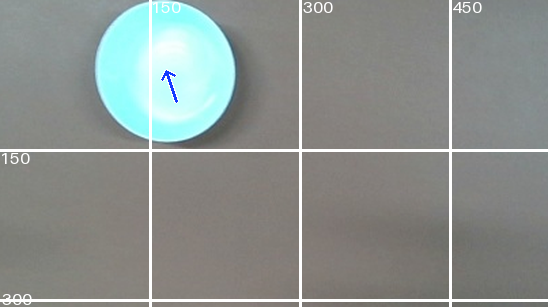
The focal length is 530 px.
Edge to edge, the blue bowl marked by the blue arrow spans 0.125 metres.
